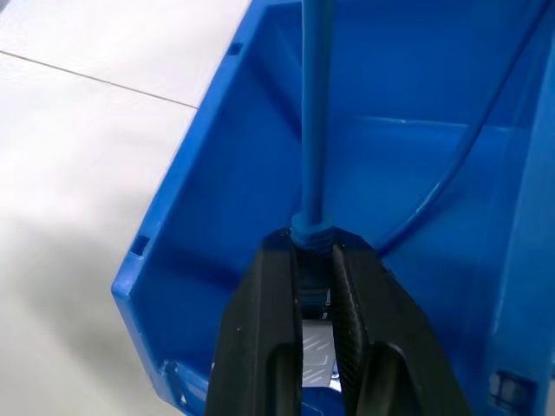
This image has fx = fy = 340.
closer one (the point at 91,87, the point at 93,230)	The point at 93,230.
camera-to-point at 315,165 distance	7.6 cm.
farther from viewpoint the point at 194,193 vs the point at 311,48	The point at 194,193.
